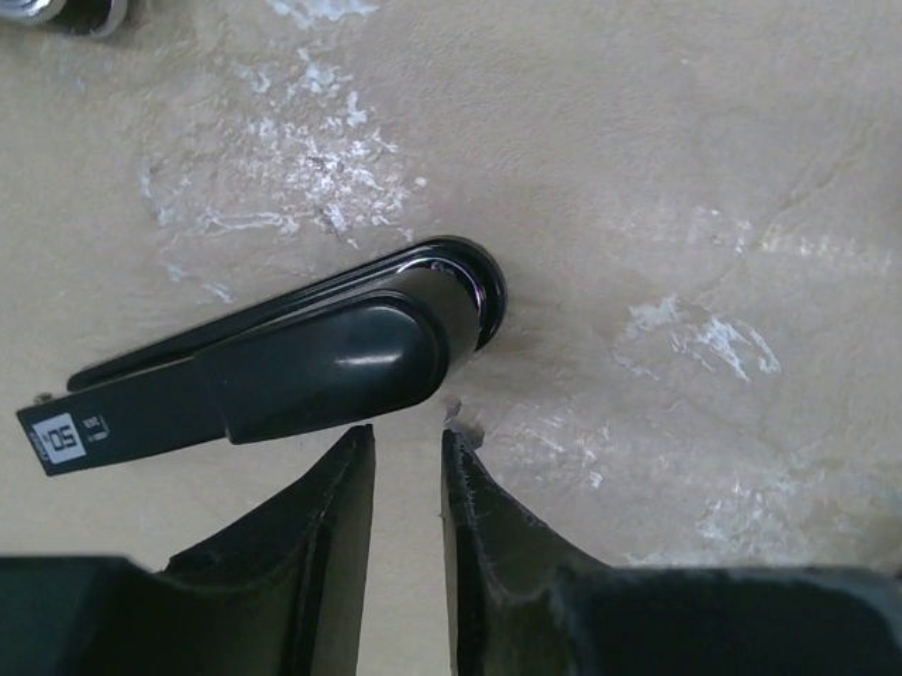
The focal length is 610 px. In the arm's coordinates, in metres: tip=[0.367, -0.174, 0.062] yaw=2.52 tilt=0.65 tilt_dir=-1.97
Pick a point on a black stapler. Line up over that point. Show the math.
Black stapler: pixel (298, 364)
Where the gripper would land: (437, 389)
Gap right in the image ≈ -0.022 m
Gap up in the image ≈ 0.022 m
Image right, in the arm's axes = (cos(yaw), sin(yaw)) = (cos(2.52), sin(2.52)) = (-0.813, 0.582)
Image up, in the arm's axes = (-sin(yaw), cos(yaw)) = (-0.582, -0.813)
Move = gap right * image right + gap up * image up = -0.022 * (-0.813, 0.582) + 0.022 * (-0.582, -0.813) = (0.005, -0.031) m
New position = tip + move = (0.367, -0.174) + (0.005, -0.031) = (0.372, -0.205) m
Length of the move = sqrt(0.005^2 + (-0.031)^2) = 0.031 m
Lined up before the move (within 0.02 m)? 0.031 >= 0.02, so no
